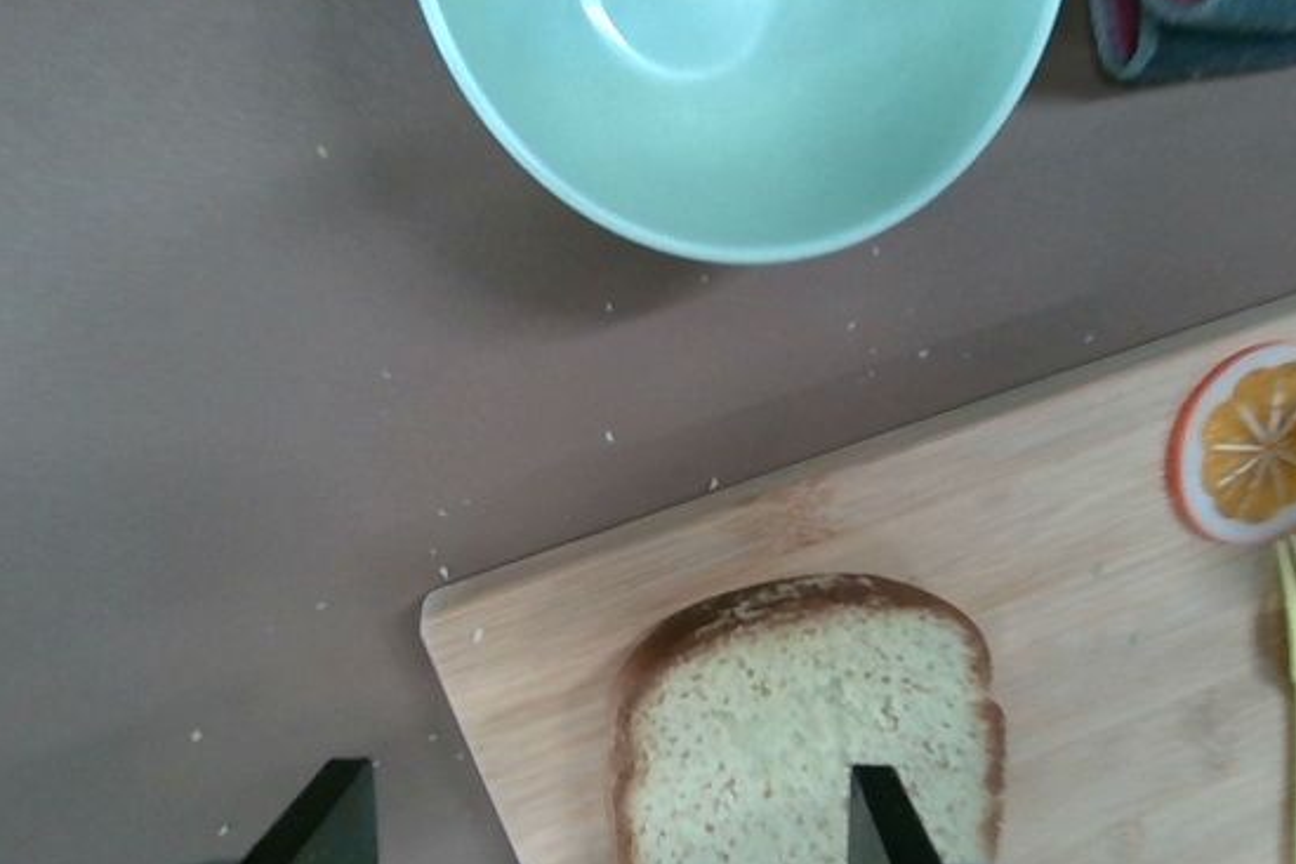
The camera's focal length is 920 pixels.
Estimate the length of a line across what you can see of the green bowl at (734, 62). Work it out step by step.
Actual size ≈ 10.5 cm
Edges: (453, 80), (1030, 80)
Apparent size = 1030 − 453 = 577 px
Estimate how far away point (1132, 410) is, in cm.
24.6
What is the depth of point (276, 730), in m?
0.235
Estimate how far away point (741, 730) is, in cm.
23.2
